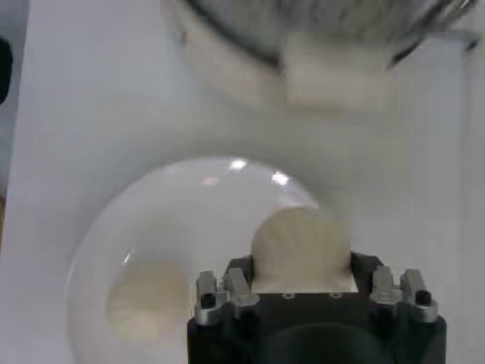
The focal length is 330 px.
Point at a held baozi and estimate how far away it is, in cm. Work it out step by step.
Location: (300, 250)
Edge pixels: (251, 251), (349, 249)
Apparent size = sqrt((349 - 251)**2 + (251 - 249)**2) = 98 px
Real size ~ 6.8 cm
Distance from the camera = focal length * real size / apparent size = 330 * 6.8 / 98 = 22.9 cm
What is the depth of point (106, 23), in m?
0.37
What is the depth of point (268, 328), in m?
0.14
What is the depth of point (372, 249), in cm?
45.8
